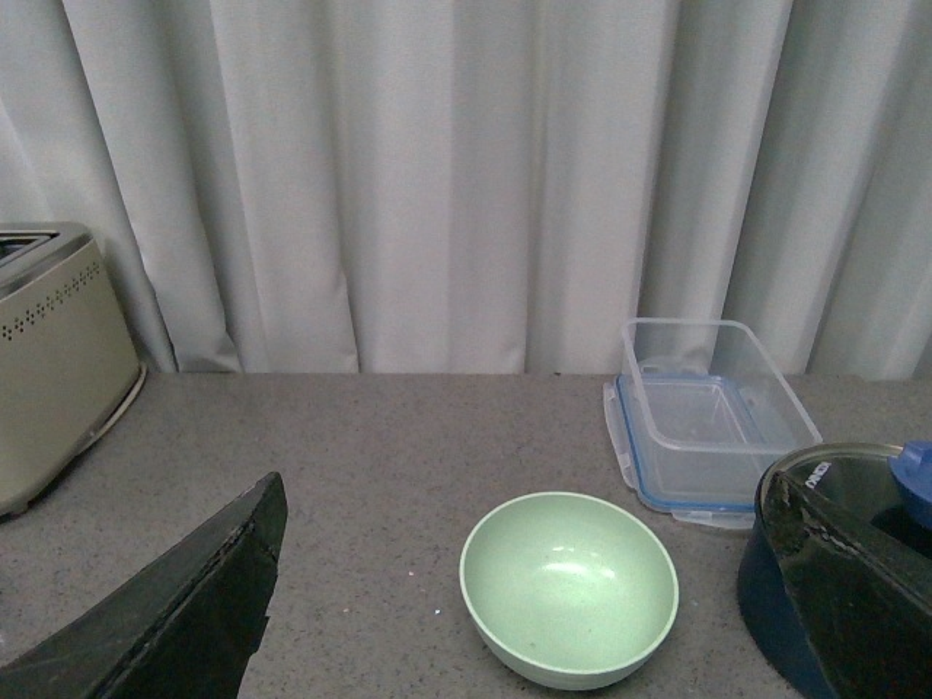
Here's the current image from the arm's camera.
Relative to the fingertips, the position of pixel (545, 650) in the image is lower.
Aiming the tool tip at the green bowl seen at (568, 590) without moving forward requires 64 mm right and 279 mm down.
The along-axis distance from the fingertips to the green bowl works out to 196 mm.
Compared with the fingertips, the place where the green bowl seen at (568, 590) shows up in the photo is lower.
